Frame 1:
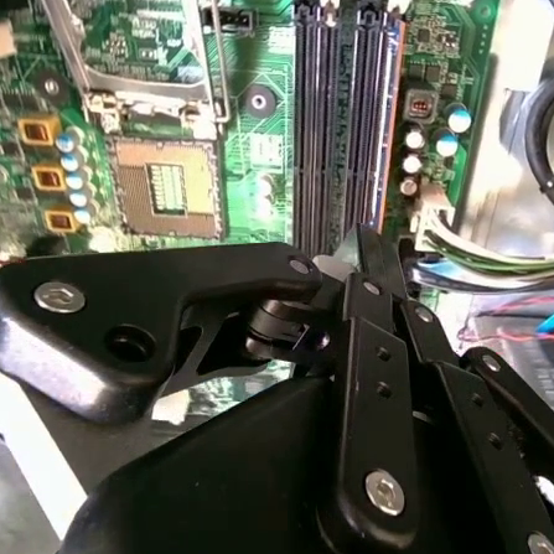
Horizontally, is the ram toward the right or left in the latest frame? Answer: Right
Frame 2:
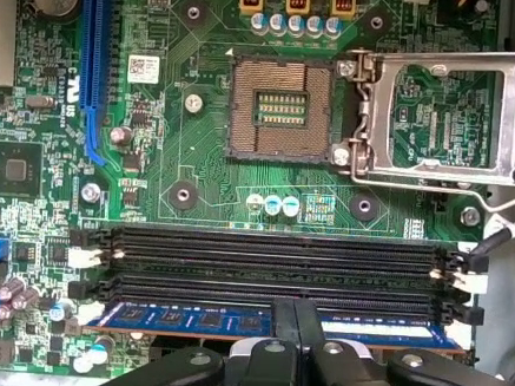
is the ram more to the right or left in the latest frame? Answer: Left
